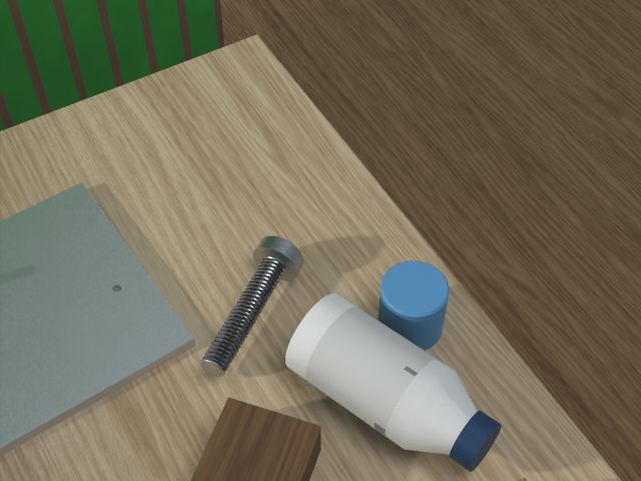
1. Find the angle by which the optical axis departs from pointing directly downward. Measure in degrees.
38°.
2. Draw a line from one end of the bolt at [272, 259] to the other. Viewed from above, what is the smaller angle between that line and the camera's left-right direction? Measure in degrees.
65°.
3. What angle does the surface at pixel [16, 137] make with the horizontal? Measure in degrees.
0°.
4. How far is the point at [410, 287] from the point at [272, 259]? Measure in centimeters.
9 centimetres.
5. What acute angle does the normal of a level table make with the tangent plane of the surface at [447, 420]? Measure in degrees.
54°.
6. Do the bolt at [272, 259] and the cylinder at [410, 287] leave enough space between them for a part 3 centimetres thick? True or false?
True.
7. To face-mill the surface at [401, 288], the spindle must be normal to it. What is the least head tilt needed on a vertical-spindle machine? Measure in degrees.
0°.
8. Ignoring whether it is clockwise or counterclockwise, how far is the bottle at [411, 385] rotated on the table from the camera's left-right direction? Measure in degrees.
39°.
